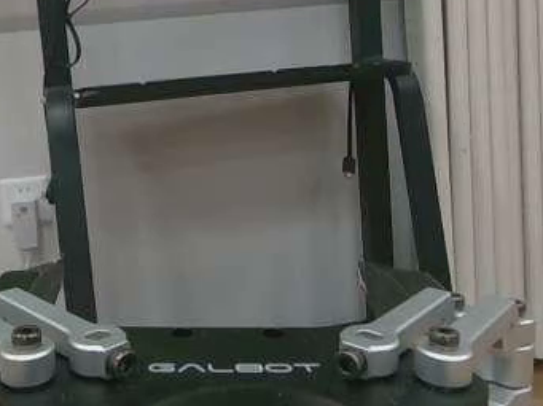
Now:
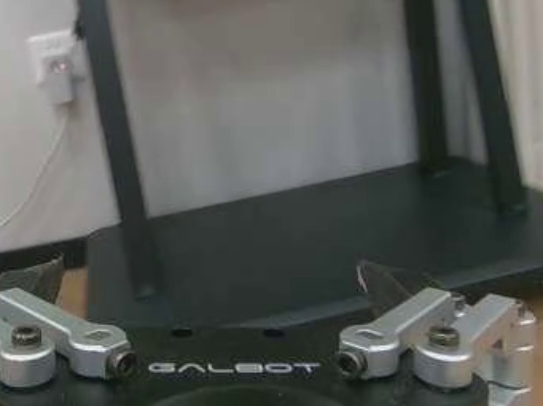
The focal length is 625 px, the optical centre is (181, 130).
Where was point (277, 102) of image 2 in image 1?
[236, 255]
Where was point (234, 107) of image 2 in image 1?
[195, 258]
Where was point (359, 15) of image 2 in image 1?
[318, 177]
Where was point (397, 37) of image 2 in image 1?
[352, 200]
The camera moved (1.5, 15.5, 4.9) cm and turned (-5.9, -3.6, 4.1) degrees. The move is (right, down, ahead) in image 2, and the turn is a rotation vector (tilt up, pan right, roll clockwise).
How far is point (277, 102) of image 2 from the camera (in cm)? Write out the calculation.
Match in image 1: (236, 255)
Lens distortion: small
Corrected for the turn = (236, 255) rotated by (5.9, 3.6, -4.1) degrees = (281, 184)
Disparity in y = 184 - 102 = 82 px
Pixels from centre = 184 - 130 = 54 px
Depth = (focal length × move down - pixels from centre × move ahead) / disparity = (625 × 15.5 - 54 × 4.9) / 82 = (9687.5 - 264.6) / 82 = 9422.9 / 82 = 114.9 cm
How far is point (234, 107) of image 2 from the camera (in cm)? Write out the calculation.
Match in image 1: (195, 258)
Lens distortion: small
Corrected for the turn = (195, 258) rotated by (5.9, 3.6, -4.1) degrees = (241, 190)
Disparity in y = 190 - 107 = 83 px
Pixels from centre = 190 - 130 = 60 px
Depth = (focal length × move down - pixels from centre × move ahead) / disparity = (625 × 15.5 - 60 × 4.9) / 83 = (9687.5 - 294) / 83 = 9393.5 / 83 = 113.2 cm
